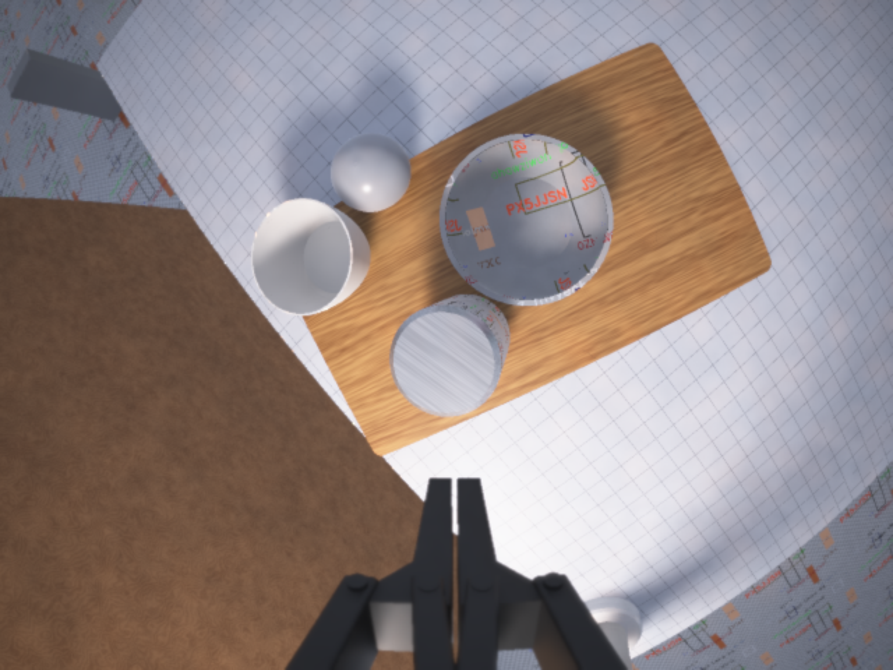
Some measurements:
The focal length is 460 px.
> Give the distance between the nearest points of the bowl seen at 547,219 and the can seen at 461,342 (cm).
0.7 cm
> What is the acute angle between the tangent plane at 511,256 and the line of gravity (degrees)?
89 degrees
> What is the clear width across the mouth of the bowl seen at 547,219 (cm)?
12.4 cm
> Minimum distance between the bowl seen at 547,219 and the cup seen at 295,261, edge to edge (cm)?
6.4 cm
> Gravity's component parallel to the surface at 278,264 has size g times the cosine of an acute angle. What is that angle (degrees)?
10 degrees
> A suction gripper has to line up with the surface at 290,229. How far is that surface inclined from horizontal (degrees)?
79 degrees
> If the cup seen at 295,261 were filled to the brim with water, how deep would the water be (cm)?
6.9 cm
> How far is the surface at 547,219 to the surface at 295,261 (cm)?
22.8 cm
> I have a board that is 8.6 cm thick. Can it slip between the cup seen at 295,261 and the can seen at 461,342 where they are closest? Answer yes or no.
no
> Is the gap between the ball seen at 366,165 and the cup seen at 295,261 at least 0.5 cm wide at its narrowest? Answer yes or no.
yes
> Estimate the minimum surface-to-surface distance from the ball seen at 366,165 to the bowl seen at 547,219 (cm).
3.3 cm
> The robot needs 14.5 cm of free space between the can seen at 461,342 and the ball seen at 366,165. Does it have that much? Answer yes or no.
no
